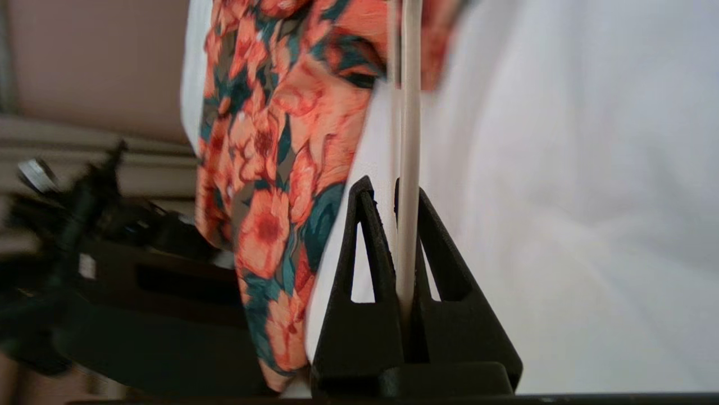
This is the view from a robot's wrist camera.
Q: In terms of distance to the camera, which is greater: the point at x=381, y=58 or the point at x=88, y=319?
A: the point at x=88, y=319
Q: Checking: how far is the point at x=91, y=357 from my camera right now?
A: roughly 13.5 in
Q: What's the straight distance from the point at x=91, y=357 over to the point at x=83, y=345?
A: roughly 0.6 in
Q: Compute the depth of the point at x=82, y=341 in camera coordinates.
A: roughly 13.1 in
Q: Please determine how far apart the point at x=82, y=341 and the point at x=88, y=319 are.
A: roughly 0.9 in
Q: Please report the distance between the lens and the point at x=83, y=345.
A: roughly 13.2 in
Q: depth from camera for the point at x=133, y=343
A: roughly 14.2 in
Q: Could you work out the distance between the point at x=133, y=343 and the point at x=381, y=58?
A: roughly 14.2 in
